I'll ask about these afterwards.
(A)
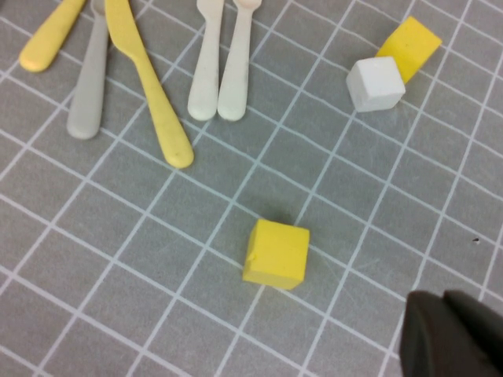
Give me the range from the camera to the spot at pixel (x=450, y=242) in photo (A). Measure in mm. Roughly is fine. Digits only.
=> 375
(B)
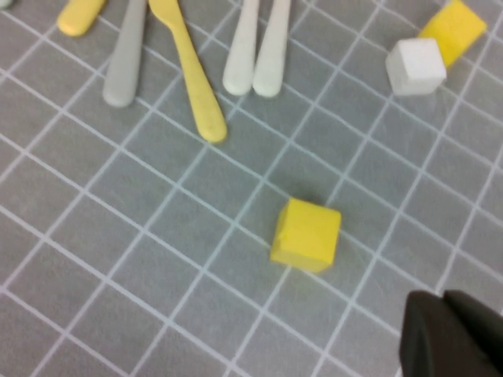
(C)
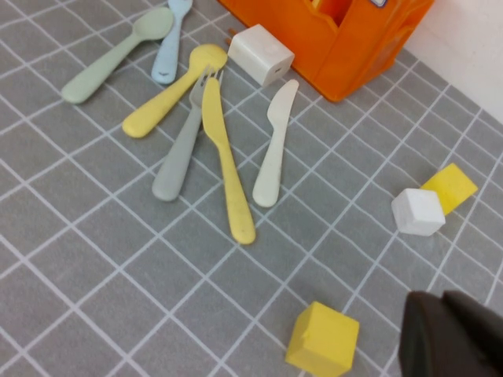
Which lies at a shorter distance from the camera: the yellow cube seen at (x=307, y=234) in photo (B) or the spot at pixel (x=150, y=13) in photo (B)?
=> yellow cube seen at (x=307, y=234) in photo (B)
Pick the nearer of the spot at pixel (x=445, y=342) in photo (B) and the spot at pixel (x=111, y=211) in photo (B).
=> spot at pixel (x=445, y=342) in photo (B)
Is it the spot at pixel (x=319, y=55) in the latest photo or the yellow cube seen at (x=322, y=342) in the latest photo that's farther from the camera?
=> spot at pixel (x=319, y=55) in the latest photo
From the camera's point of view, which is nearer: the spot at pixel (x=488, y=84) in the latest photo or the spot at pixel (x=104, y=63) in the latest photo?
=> spot at pixel (x=104, y=63) in the latest photo
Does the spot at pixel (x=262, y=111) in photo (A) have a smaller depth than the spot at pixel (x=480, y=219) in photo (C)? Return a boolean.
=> true
